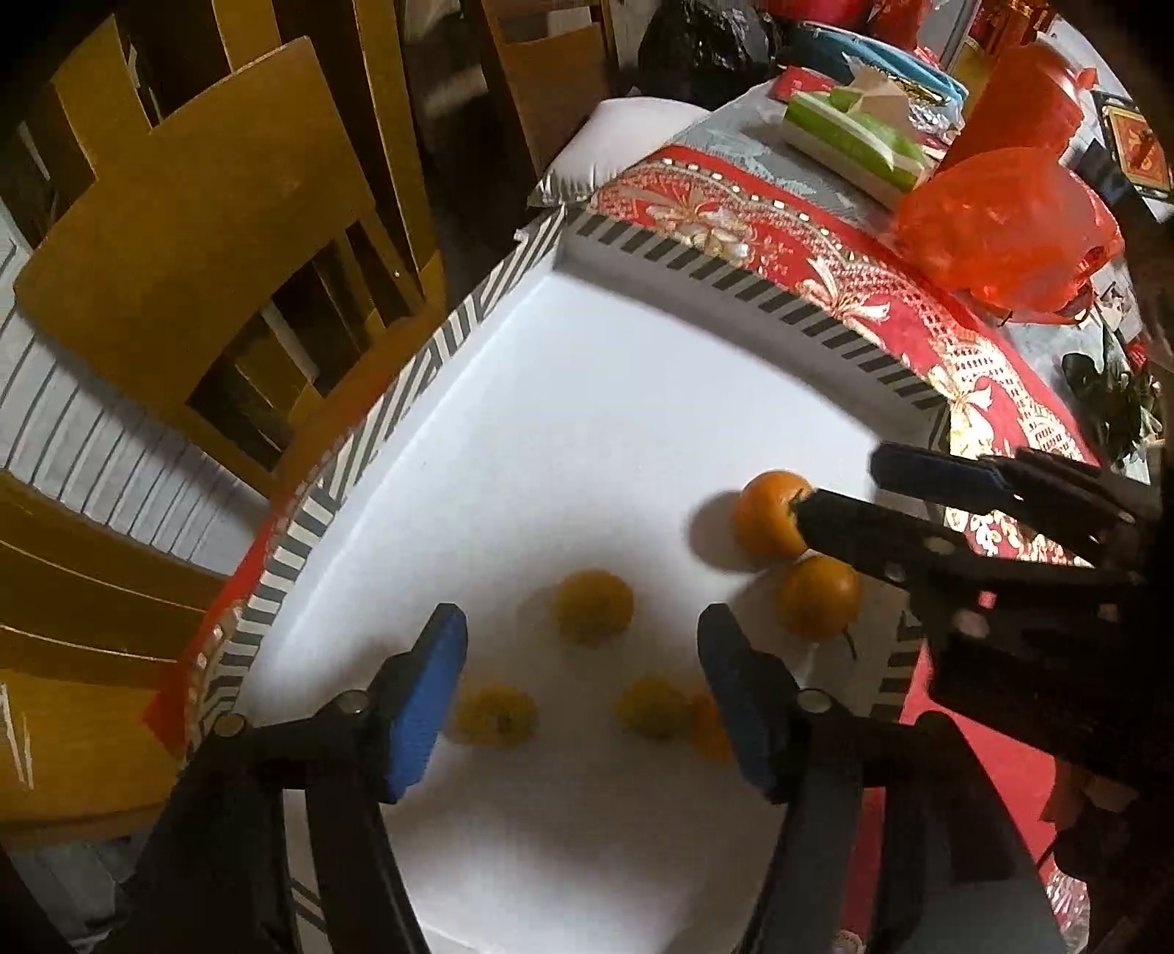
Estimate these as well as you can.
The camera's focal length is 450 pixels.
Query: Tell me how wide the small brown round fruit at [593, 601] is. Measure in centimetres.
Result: About 2.6 cm
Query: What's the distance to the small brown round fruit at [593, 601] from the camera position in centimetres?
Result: About 14.2 cm
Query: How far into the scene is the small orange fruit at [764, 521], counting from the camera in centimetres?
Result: About 15.2 cm
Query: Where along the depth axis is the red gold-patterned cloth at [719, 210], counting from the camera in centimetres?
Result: About 26.0 cm
